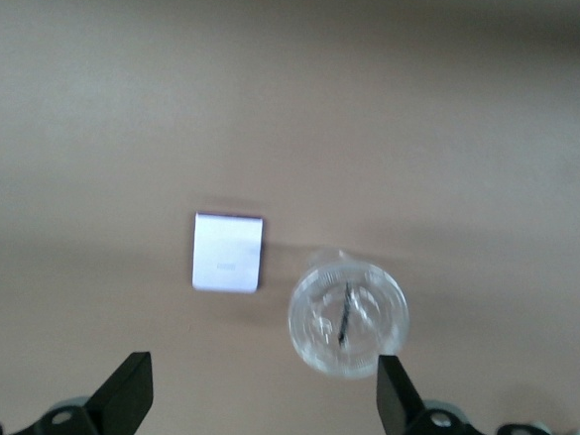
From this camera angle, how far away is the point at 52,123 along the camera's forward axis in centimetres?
42.0

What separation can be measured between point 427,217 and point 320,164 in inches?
5.54

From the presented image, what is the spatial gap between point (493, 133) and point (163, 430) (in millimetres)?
541

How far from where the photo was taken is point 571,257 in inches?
18.13

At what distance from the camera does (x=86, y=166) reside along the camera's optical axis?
0.428 m

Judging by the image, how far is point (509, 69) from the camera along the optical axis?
0.425m

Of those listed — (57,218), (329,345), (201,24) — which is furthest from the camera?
(57,218)

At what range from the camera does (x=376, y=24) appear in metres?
0.414

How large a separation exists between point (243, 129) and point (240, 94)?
0.037 meters

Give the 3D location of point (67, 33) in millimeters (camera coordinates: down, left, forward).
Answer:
(-195, 234, 407)

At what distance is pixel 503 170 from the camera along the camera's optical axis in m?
0.442

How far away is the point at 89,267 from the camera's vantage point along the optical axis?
1.462 feet

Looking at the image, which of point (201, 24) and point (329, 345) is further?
point (201, 24)

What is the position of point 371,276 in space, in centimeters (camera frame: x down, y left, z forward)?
(4.8, -6.6, 31.0)

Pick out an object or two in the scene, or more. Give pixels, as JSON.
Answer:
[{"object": "clear glass", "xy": [348, 319]}]

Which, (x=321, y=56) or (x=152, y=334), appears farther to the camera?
(x=152, y=334)

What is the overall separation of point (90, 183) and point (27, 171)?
0.231ft

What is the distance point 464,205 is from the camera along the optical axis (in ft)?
1.467
